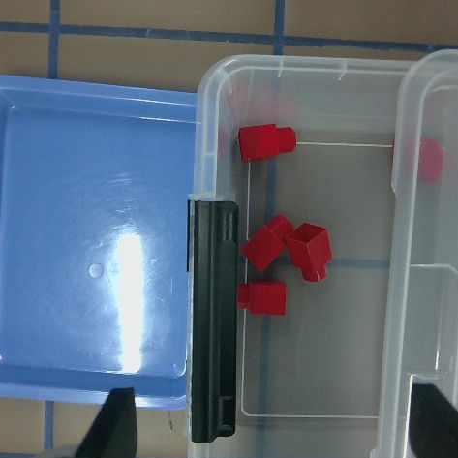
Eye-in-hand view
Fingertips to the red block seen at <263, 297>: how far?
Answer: 29.8 centimetres in a straight line.
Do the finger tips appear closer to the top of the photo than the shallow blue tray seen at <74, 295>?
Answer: No.
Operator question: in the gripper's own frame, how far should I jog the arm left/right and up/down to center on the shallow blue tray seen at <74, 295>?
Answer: The gripper should go 19.2 centimetres to the left and 4.8 centimetres down.
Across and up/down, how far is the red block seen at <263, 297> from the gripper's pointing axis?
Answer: The in-plane displacement from the gripper axis to the red block seen at <263, 297> amounts to 1.5 centimetres to the right and 4.1 centimetres down.
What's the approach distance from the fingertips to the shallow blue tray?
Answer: Roughly 32.9 centimetres ahead of the tips.
